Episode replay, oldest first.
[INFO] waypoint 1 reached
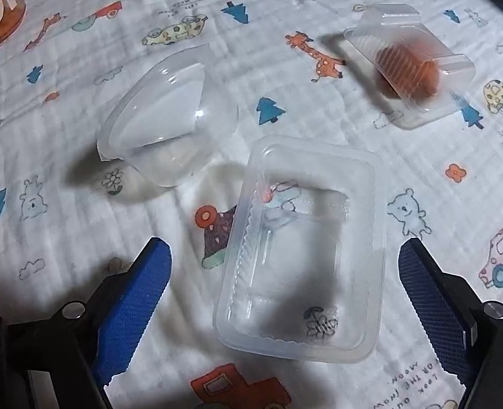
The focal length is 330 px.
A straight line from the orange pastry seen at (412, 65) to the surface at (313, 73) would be 6.2 cm long.
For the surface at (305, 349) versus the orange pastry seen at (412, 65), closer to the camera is the surface at (305, 349).
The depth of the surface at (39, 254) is 14.9 cm.
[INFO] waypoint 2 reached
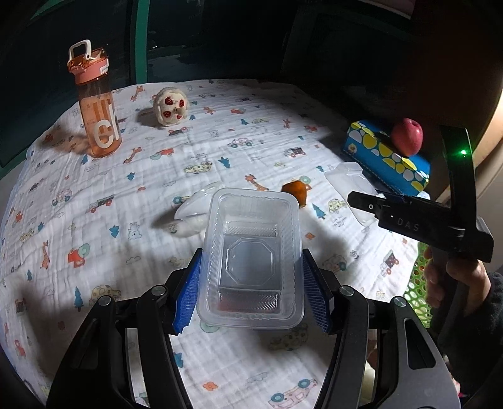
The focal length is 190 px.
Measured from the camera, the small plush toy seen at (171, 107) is 34.2 cm away.
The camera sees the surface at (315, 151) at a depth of 40.8 cm.
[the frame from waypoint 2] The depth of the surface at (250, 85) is 61.8 cm.
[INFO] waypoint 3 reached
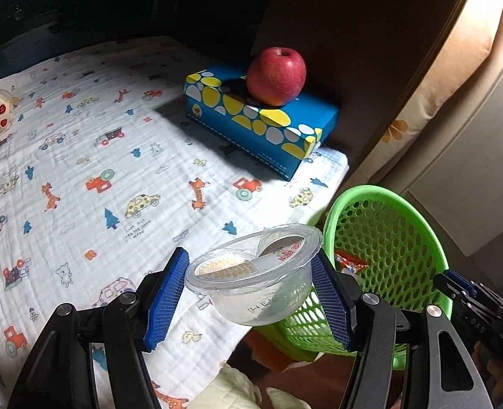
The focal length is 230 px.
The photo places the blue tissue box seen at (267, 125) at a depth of 29.7 cm.
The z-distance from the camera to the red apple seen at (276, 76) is 26.5 cm.
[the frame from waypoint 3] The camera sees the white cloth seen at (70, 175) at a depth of 25.7 cm.
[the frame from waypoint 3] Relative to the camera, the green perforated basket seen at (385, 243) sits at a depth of 38.4 cm.
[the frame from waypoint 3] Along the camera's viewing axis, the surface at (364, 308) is 7.0 cm out.
